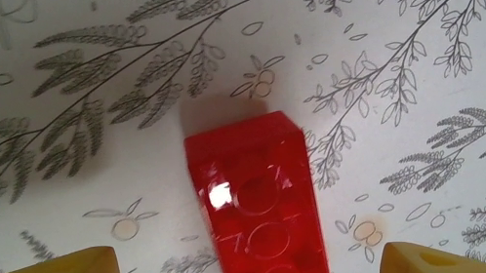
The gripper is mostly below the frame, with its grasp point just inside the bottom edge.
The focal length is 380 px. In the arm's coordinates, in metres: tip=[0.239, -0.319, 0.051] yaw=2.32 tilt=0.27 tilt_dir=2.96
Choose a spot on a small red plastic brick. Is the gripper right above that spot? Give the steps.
Small red plastic brick: pixel (249, 165)
Going straight down, the gripper lands at: (238, 231)
Offset right in the image: about 0.003 m
Offset up in the image: about 0.021 m
Image right, in the arm's axes = (cos(yaw), sin(yaw)) = (cos(2.32), sin(2.32)) = (-0.681, 0.732)
Image up, in the arm's axes = (-sin(yaw), cos(yaw)) = (-0.732, -0.681)
Move = offset right * image right + offset up * image up = 0.003 * (-0.681, 0.732) + 0.021 * (-0.732, -0.681) = (-0.017, -0.012) m
New position = tip + move = (0.239, -0.319) + (-0.017, -0.012) = (0.222, -0.331) m
Length of the move = sqrt((-0.017)^2 + (-0.012)^2) = 0.021 m
Lined up (within 0.02 m)? 0.021 >= 0.02, so no
